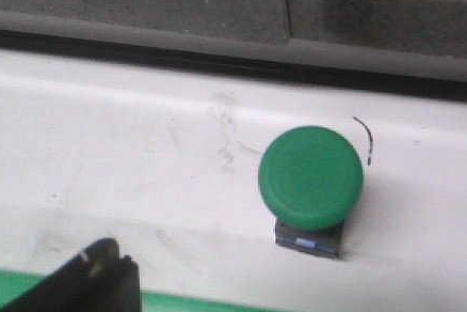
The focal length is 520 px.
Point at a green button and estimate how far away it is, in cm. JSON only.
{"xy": [310, 178], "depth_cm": 18.7}
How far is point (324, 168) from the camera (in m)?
0.188
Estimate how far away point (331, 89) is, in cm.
28.4
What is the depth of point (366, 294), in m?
0.236
